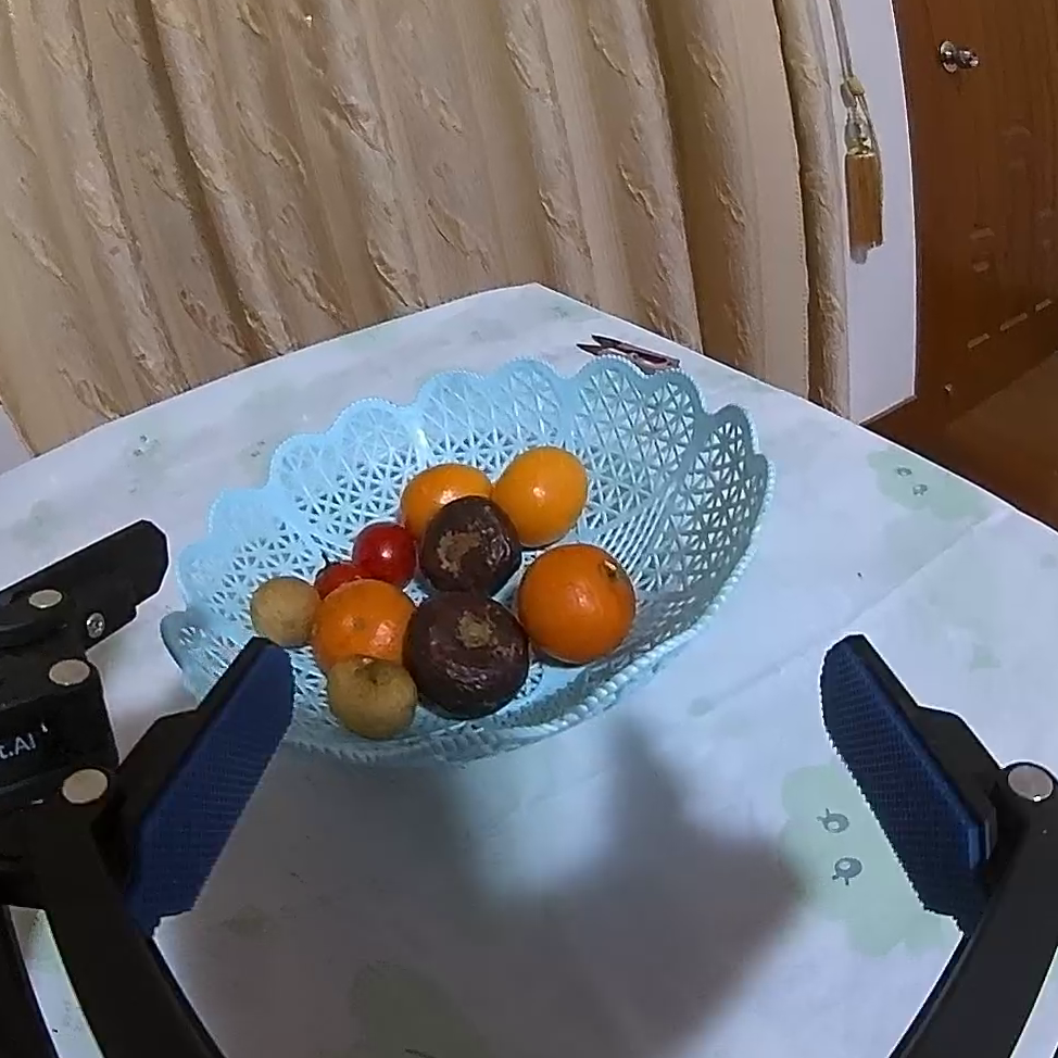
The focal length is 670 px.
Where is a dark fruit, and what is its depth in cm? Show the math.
Position in the image: (464, 651)
Edge pixels: (404, 655), (529, 655)
Apparent size = 529 - 404 = 125 px
Real size ≈ 3.9 cm
Distance = focal length · real size / apparent size = 670 · 3.9 / 125 = 20.9 cm
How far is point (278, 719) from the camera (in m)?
0.098
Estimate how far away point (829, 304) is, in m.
0.959
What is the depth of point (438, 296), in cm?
80.3
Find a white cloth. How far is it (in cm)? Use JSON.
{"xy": [609, 941], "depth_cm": 13.2}
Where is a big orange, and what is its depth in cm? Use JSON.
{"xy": [362, 617], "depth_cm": 21.0}
